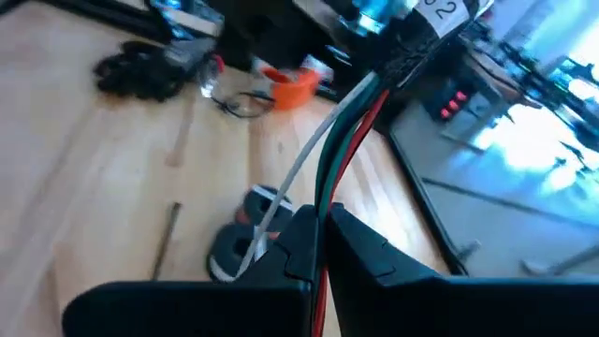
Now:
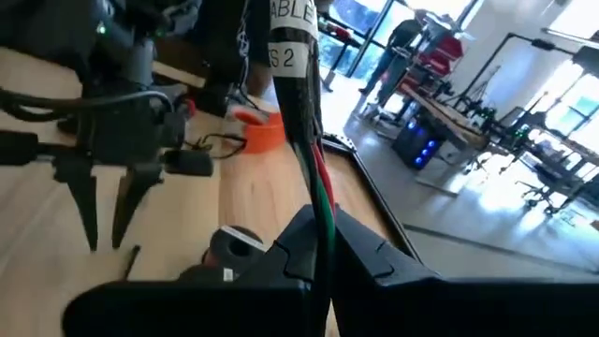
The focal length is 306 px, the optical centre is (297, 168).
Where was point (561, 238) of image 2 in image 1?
[589, 198]
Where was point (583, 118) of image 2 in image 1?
out of view
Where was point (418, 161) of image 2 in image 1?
[445, 114]
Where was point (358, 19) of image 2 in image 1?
out of view
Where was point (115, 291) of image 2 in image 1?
on the gripper
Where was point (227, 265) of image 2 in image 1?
[260, 224]
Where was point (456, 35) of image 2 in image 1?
out of view
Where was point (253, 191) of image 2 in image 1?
[280, 150]
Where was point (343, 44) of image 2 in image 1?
out of view
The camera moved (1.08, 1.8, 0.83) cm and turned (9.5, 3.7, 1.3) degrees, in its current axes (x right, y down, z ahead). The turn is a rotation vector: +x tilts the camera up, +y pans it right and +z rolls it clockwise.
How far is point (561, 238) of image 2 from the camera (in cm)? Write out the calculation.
In image 1: (589, 198)
Lens distortion: small
Corrected for the turn = (589, 198) rotated by (-9.5, -3.7, -1.3) degrees = (562, 241)
Shift in y = 241 - 238 = 3 px, too small to triangulate
Depth ≈ 304.4 cm
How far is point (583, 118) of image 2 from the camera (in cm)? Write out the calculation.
In image 1: out of view, so can't triangulate
Depth ≈ 318.1 cm
